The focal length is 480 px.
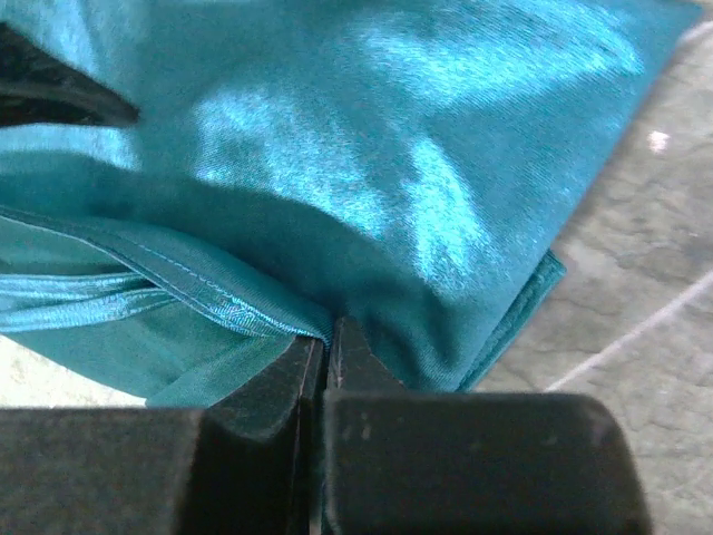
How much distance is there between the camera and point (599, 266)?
5.04 inches

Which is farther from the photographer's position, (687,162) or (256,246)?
(256,246)

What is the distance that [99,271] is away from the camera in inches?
6.94

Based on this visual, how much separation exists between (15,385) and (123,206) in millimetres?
109

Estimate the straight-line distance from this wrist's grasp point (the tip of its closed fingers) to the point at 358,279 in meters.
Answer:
0.016

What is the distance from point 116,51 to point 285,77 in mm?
76

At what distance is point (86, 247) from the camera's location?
0.563 ft

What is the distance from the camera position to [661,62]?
0.118 metres

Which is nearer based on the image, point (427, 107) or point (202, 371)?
point (427, 107)

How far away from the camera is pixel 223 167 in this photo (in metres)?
0.168

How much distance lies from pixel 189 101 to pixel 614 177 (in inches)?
5.49

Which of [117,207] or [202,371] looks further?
[117,207]

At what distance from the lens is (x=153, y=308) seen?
0.545ft

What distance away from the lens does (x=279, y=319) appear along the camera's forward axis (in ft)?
0.441

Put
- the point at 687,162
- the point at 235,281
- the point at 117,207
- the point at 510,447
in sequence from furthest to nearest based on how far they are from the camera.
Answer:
the point at 117,207 > the point at 235,281 > the point at 687,162 > the point at 510,447

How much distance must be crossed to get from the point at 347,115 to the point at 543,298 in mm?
78

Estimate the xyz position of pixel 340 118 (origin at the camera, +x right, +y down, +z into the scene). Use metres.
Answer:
(-0.005, -0.046, 0.149)

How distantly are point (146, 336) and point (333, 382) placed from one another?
10.6 cm

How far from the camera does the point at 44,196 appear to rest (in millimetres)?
204

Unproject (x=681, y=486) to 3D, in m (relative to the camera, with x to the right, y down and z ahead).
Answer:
(0.084, 0.057, 0.124)

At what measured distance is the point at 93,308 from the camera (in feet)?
0.574

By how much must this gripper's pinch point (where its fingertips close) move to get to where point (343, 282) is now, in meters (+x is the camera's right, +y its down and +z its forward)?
(0.002, -0.013, 0.003)

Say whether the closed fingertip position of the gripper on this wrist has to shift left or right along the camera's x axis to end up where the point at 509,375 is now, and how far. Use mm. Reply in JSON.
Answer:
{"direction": "right", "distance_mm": 50}

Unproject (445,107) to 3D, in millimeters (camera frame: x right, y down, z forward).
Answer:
(25, -45, 135)

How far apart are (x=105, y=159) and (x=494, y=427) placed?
19.8cm

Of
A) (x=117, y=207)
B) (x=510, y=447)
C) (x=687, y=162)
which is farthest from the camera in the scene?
(x=117, y=207)

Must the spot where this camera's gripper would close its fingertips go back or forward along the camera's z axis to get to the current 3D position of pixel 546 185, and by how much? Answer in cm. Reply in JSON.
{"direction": "back", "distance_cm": 2.1}
